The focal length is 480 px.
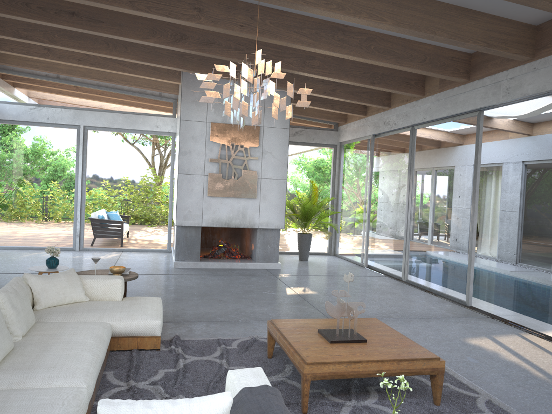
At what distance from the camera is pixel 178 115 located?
32.3 ft

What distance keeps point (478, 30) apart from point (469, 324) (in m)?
3.38

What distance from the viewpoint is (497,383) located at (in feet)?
12.8

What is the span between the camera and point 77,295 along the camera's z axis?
456 cm

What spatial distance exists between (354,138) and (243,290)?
5003mm

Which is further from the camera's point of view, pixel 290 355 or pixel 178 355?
pixel 178 355

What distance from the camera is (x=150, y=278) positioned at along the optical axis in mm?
7550

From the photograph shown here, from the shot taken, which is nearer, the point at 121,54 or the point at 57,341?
the point at 57,341

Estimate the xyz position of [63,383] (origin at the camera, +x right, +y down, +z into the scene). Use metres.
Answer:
(-1.25, 1.04, 2.81)

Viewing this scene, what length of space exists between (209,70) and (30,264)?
15.0 feet

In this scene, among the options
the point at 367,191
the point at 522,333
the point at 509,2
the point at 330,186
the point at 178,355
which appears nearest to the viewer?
the point at 178,355

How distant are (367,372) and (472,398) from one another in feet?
3.09

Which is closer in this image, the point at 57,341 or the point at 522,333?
the point at 57,341

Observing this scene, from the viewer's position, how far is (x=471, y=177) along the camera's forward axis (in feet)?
22.2

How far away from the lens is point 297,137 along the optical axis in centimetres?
1129

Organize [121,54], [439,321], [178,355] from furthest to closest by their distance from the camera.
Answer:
[121,54] → [439,321] → [178,355]

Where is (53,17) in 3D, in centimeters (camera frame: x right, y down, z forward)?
(-299, -254, 642)

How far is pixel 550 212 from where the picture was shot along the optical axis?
10.7m

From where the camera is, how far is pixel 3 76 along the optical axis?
9835 millimetres

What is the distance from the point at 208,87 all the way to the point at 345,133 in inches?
321

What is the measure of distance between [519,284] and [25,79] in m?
10.7

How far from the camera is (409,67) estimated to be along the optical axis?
6.39 metres

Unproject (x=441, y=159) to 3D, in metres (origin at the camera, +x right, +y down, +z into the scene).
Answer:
(2.59, -0.74, 7.50)
